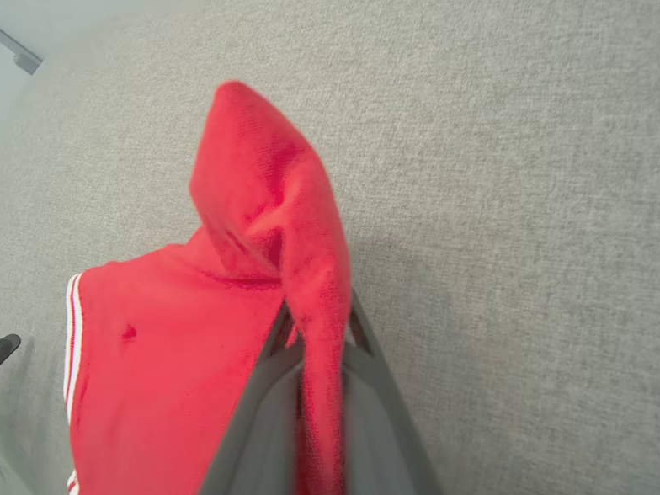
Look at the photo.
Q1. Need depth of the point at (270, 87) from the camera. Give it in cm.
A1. 21.2 centimeters.

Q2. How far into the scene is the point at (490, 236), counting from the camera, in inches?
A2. Roughly 5.3 inches.

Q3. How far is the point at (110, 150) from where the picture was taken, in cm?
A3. It's about 27.8 centimeters away.

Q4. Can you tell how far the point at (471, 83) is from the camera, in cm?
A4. 15.8 centimeters or so.

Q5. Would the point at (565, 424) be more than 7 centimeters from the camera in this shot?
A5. Yes

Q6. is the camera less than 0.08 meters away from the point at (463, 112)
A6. No

